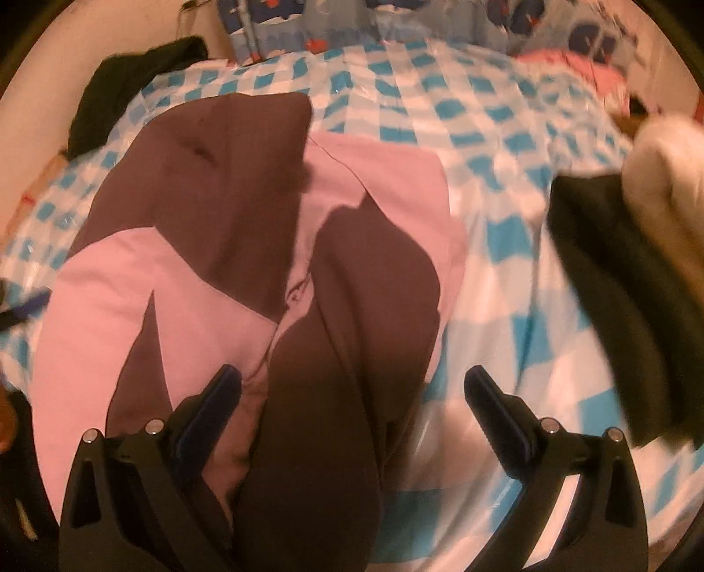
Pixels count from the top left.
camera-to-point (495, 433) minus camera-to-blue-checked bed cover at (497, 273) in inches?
-5.0 inches
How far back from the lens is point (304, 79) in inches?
19.5 inches
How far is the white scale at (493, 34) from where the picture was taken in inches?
no white scale in view
